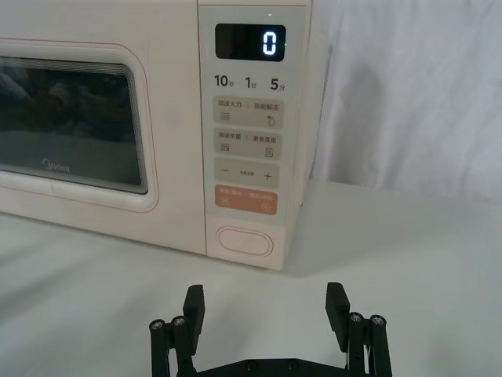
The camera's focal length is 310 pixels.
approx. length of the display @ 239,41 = 5.2 centimeters
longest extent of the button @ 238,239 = 5.6 centimeters
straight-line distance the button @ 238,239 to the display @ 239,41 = 17.7 centimeters
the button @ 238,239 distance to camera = 30.4 centimeters
